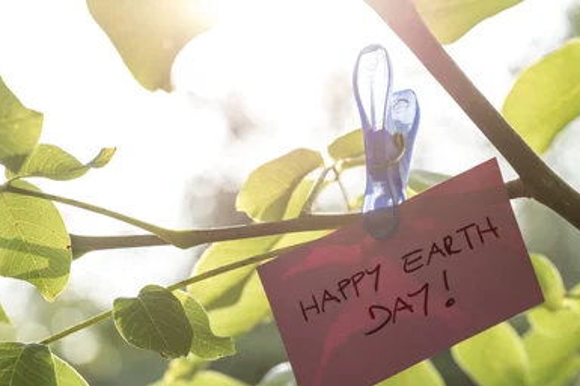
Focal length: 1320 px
1. How big is the pink paper note at <399, 287> along its longest side?
a: 16.2cm b: 27.5cm c: 9.5cm
c
2. For this image, determine the depth of the pink paper note at <399, 287>.
a: 48.0cm b: 80.5cm
a
3. Give an estimate of the overall length of the blue plastic clothespin at <384, 139>.
a: 10.5cm b: 6.9cm
b
4. Can you estimate how far the blue plastic clothespin at <384, 139> is from the pink paper note at <399, 287>?
a: 5.4cm b: 21.4cm c: 13.5cm d: 8.5cm
a
